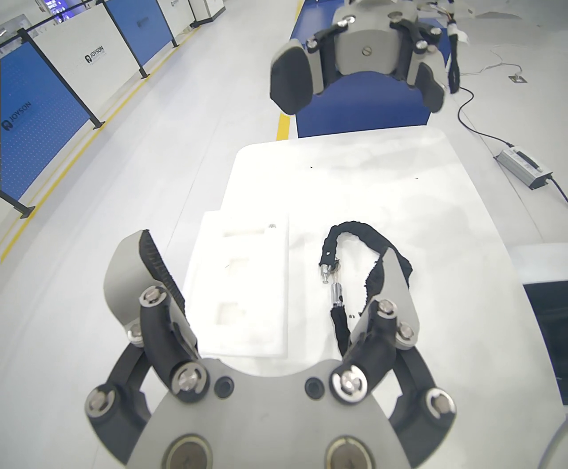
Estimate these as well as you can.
pixel (324, 241) depth value: 45 centimetres
pixel (76, 331) distance from viewpoint: 115 centimetres
distance between pixel (340, 10) and pixel (96, 349): 156 centimetres
direct distance pixel (76, 331)–pixel (324, 241): 153 centimetres
range pixel (93, 409) to pixel (413, 295): 43 centimetres
farther item, pixel (93, 409) vs pixel (413, 295): Pixel (413, 295)
which nearer pixel (462, 435) or pixel (340, 10): Pixel (340, 10)
